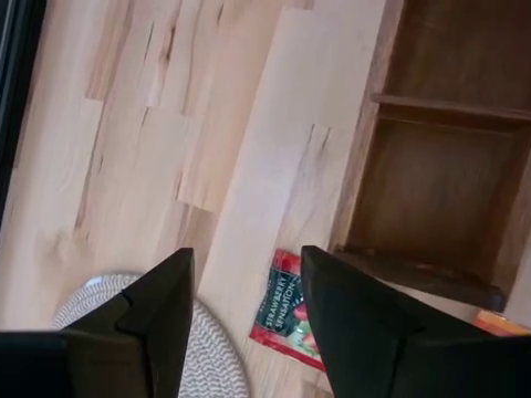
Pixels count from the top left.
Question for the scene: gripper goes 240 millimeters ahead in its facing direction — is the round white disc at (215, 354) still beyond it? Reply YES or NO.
NO
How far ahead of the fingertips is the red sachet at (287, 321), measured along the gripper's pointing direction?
Approx. 9.9 centimeters.
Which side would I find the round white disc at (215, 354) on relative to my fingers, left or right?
Looks like left.
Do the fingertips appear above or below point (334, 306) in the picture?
The fingertips appear above point (334, 306) in the picture.
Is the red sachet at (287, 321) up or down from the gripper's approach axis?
To aim directly at the red sachet at (287, 321), the end effector must shift, in its own frame, down.
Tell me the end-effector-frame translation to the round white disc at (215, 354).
It's 1.2 centimeters to the left, 13.4 centimeters down and 10.7 centimeters forward in the gripper's frame.
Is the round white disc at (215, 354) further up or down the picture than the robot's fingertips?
The round white disc at (215, 354) is further down in the picture.
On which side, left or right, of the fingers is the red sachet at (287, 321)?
For the red sachet at (287, 321), it's right.
